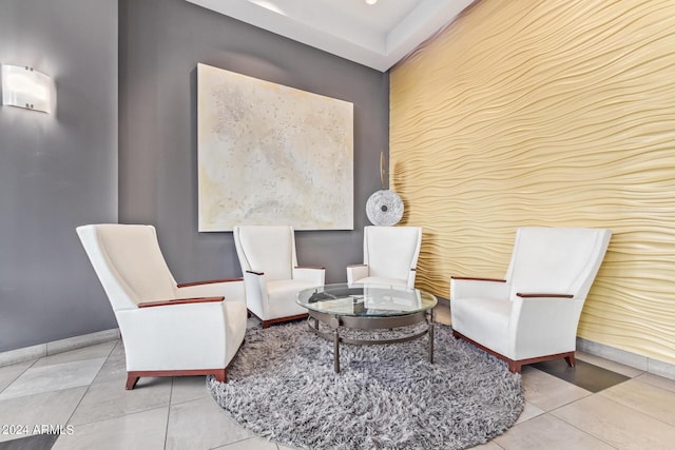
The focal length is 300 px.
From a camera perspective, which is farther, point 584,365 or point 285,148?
point 285,148

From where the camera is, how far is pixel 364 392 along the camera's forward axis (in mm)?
1730

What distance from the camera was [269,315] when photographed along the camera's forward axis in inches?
112

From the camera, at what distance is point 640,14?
2.12 metres

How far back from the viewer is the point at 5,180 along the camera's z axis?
218 cm

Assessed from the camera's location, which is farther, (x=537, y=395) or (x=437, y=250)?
(x=437, y=250)

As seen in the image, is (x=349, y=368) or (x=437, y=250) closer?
(x=349, y=368)

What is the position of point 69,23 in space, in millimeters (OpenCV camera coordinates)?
(-2190, -1644, 2430)

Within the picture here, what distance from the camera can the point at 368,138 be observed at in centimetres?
451

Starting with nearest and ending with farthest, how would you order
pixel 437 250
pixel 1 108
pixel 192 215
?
pixel 1 108 < pixel 192 215 < pixel 437 250

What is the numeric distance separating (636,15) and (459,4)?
1.63m

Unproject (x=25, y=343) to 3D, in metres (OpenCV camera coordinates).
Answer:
(-2.33, 0.88, 2.22)

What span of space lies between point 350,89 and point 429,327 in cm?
350

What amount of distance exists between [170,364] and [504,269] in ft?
9.91

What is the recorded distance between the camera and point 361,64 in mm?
4418

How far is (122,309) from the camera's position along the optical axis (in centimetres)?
180

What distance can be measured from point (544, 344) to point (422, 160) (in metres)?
2.66

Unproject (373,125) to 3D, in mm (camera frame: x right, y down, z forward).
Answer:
(558, -1519, 4562)

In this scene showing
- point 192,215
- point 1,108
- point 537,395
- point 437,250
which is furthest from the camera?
point 437,250

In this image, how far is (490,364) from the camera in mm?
2107

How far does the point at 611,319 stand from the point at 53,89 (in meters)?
4.70

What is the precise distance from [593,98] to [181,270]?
4039 millimetres

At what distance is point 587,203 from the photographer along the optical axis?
2.40 m
